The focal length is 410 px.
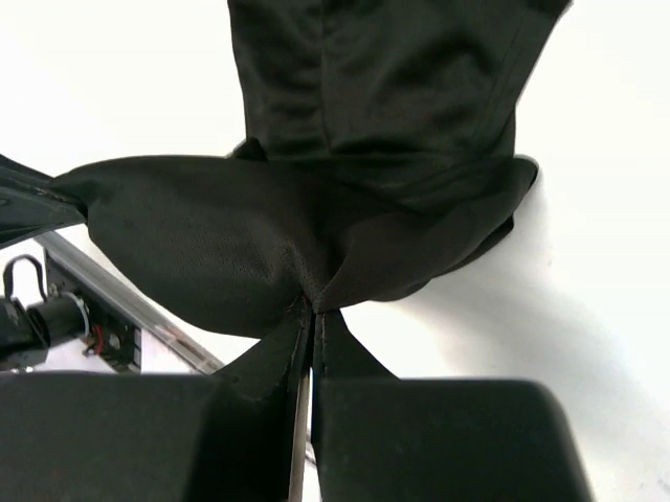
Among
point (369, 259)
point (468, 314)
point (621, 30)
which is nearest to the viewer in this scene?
point (369, 259)

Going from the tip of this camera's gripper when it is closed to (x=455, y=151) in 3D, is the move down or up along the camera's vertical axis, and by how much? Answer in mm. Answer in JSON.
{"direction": "up", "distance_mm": 81}

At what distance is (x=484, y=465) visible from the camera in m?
0.03

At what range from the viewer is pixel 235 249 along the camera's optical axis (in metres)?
0.16

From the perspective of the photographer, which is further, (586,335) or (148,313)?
(148,313)

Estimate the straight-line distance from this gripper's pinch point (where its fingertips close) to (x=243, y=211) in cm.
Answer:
5.1

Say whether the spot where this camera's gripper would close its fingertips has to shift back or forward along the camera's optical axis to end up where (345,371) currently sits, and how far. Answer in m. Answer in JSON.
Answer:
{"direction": "back", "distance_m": 0.071}

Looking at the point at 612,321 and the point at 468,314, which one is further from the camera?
the point at 468,314

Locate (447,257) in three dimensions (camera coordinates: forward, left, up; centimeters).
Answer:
(20.0, -5.5, 0.0)

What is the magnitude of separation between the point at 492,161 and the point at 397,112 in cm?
6.7

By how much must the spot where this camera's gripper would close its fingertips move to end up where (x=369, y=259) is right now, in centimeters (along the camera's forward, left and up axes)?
(0.5, -1.9, 1.6)

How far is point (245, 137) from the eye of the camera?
1.123 feet

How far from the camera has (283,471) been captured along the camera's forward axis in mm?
66

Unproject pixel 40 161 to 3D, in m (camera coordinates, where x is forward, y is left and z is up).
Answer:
(0.547, 0.398, 0.129)

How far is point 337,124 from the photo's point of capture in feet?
0.94

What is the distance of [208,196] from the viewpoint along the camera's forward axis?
18.2 centimetres

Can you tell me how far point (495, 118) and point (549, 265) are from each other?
9.1 centimetres

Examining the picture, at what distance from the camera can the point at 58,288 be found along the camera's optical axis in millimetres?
587

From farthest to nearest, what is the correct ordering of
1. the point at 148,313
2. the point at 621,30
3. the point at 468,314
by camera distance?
the point at 148,313, the point at 468,314, the point at 621,30

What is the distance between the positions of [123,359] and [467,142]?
506 millimetres

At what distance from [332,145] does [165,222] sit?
146mm

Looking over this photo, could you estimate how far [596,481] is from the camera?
0.26m

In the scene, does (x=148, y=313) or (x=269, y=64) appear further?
(x=148, y=313)

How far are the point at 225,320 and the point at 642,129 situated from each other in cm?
22.0

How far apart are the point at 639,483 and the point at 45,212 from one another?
375mm

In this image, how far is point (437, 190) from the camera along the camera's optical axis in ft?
0.81

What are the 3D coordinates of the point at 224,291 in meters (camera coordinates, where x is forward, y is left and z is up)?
(0.161, 0.043, -0.013)
